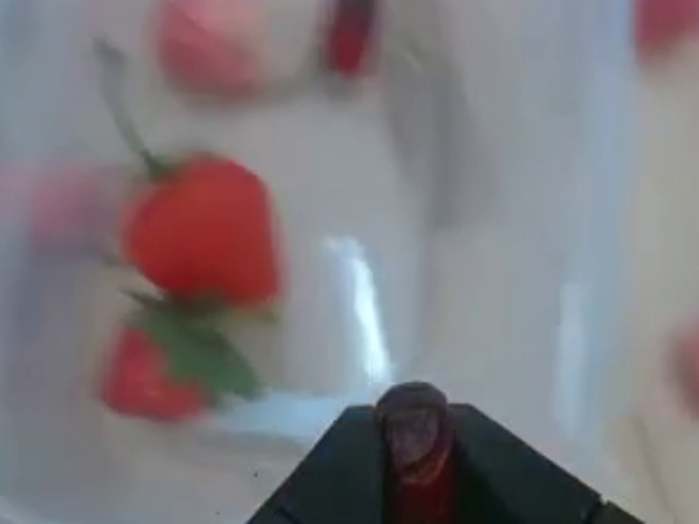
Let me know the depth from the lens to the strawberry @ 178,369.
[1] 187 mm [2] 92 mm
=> 1
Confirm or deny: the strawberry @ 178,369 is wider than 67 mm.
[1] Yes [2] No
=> 2
